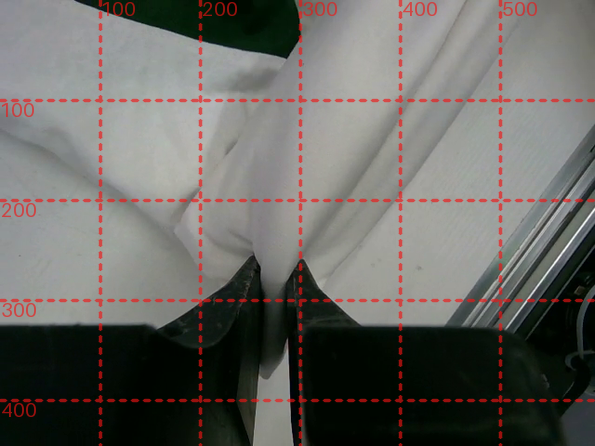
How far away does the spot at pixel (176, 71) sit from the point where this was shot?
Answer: 182 mm.
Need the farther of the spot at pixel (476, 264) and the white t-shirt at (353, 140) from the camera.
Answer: The spot at pixel (476, 264).
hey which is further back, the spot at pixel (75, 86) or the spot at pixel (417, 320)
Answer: The spot at pixel (417, 320).
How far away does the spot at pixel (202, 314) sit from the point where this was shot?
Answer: 88 mm.
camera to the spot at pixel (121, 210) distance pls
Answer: 194 mm.
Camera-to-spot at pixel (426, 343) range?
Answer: 34 mm.
